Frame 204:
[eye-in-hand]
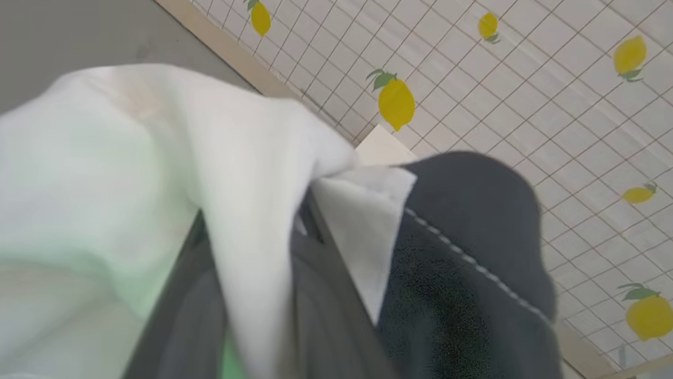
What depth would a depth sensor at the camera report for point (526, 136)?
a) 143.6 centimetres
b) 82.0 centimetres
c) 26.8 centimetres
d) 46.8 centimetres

b

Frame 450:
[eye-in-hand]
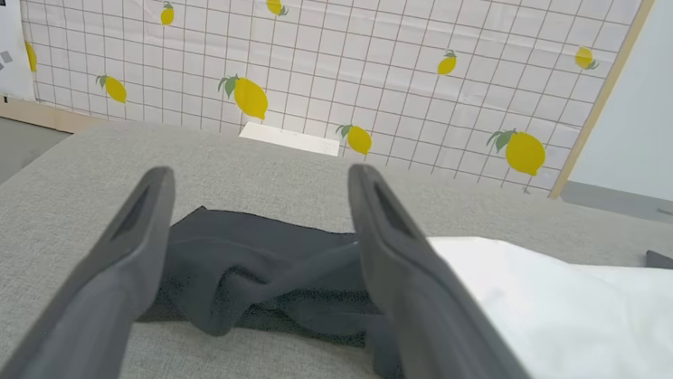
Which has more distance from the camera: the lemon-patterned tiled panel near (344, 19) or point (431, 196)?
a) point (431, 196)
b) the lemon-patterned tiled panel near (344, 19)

b

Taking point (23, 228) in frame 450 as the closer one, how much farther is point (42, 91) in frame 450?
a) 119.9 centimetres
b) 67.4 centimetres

b

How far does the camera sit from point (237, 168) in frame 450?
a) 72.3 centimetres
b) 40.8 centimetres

b

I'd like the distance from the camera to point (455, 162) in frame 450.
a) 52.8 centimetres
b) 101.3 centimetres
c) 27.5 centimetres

b

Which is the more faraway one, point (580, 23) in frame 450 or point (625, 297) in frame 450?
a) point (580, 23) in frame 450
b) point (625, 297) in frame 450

a

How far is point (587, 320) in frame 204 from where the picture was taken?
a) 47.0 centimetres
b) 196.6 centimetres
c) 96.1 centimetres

c

